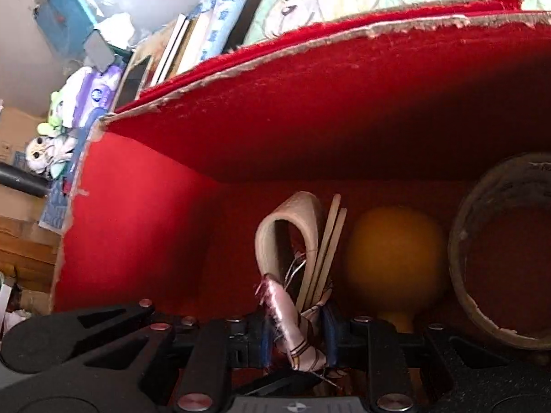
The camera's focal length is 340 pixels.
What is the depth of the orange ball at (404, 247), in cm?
15.9
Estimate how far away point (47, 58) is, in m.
0.73
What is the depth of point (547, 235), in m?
0.15
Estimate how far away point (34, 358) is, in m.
0.11
